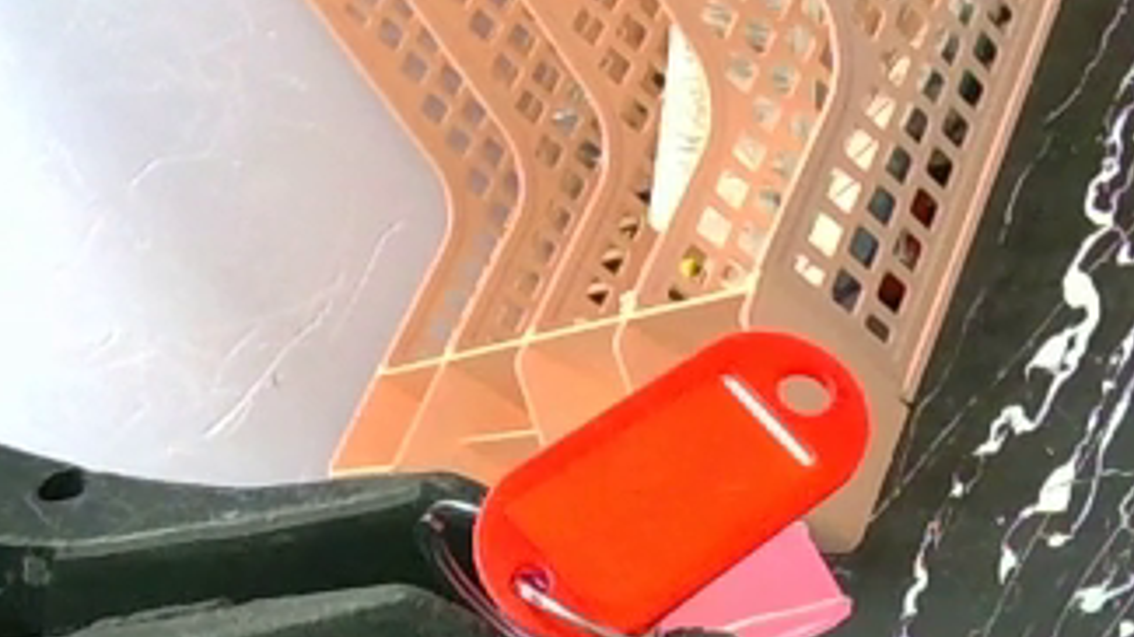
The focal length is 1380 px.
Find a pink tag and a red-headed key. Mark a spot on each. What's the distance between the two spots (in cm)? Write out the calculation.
Pink tag: pixel (775, 600), depth ≈ 16.4 cm
Red-headed key: pixel (736, 442), depth ≈ 14.8 cm
Offset in the image plane ≈ 1.9 cm
Depth offset = 16.4 - 14.8 = 1.6 cm
Distance = √(offset in the image plane² + depth offset²) = √(1.9² + 1.6²) = 2.5 cm
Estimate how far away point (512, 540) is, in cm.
14.0
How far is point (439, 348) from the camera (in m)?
0.763
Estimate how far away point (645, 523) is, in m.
0.142
